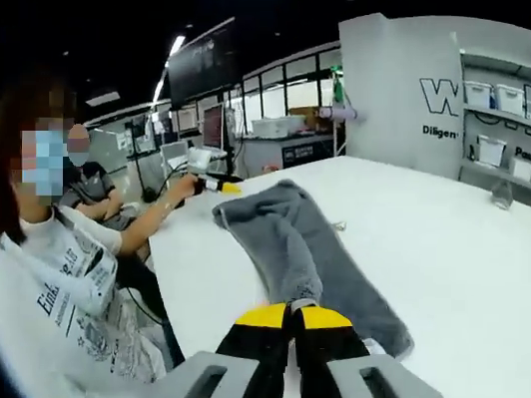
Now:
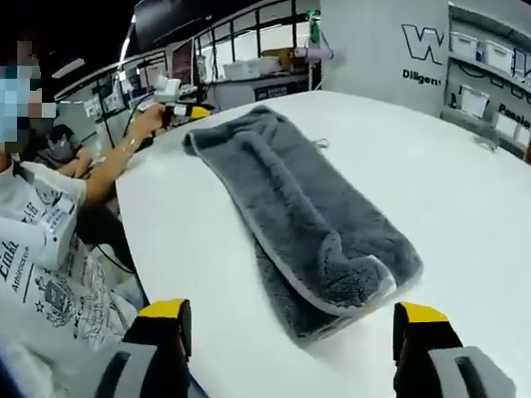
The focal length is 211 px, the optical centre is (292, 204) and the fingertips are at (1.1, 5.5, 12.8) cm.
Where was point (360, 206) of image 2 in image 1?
[368, 295]
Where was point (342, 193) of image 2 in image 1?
[354, 281]
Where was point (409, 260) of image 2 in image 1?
[401, 342]
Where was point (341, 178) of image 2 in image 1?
[355, 266]
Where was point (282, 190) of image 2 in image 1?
[303, 275]
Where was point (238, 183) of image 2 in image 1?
[264, 263]
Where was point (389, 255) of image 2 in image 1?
[386, 338]
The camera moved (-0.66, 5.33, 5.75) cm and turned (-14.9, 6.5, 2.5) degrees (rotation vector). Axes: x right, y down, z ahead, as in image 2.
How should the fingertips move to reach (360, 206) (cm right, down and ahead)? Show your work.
Same point in image 1: (368, 295)
Lens distortion: too large to triangulate
Depth ≈ 28.2 cm
Right of the camera ≈ 9.5 cm
Down from the camera ≈ 0.4 cm
From the fingertips = (right, down, depth) - fingertips = (9.5, 0.4, 28.2) - (1.1, 5.5, 12.8) = (8.4, -5.1, 15.4) cm
Between the fingers? no
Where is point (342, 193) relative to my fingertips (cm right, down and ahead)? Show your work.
Same point in image 1: (354, 281)
Lens distortion: too large to triangulate
Depth ≈ 30.8 cm
Right of the camera ≈ 7.5 cm
Down from the camera ≈ -1.7 cm
From the fingertips = (right, down, depth) - fingertips = (7.5, -1.7, 30.8) - (1.1, 5.5, 12.8) = (6.4, -7.2, 18.0) cm
Between the fingers? no
